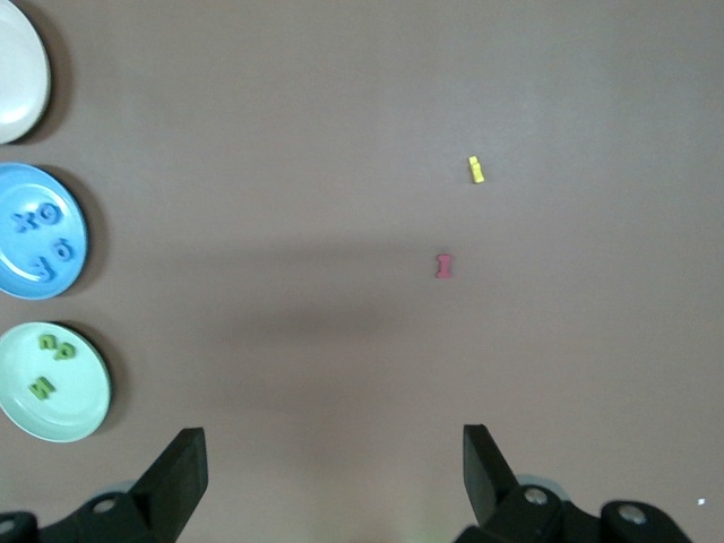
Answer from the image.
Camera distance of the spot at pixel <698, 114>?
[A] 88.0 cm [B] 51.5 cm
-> B
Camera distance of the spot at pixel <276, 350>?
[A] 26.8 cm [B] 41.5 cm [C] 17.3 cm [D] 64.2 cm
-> D
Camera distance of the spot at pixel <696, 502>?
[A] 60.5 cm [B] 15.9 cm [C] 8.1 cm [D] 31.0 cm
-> A
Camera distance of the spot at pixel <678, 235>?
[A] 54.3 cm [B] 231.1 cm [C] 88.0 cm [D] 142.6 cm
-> A
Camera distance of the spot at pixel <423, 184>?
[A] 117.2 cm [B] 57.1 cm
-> B
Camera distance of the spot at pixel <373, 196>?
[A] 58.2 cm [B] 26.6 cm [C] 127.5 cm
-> A
